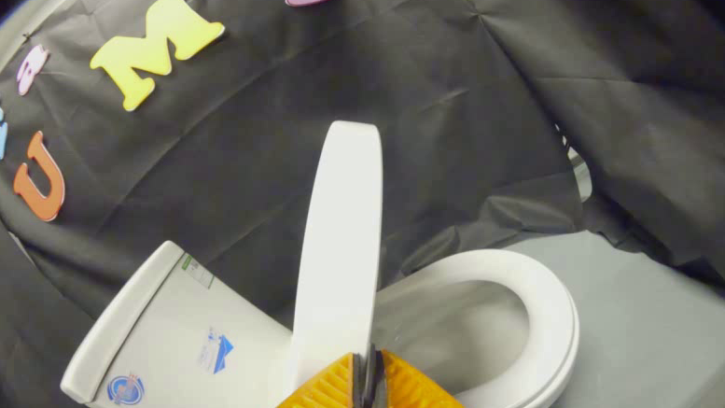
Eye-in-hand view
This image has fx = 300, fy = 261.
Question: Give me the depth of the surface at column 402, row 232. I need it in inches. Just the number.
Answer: 44.6

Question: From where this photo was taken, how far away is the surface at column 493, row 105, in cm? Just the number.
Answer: 91.7

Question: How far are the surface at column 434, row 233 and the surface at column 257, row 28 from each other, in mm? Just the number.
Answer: 1063

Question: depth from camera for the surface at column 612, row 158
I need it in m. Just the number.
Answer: 0.627

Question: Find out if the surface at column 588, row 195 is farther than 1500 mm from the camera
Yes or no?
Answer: No.

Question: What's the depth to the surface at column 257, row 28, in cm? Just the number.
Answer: 73.4

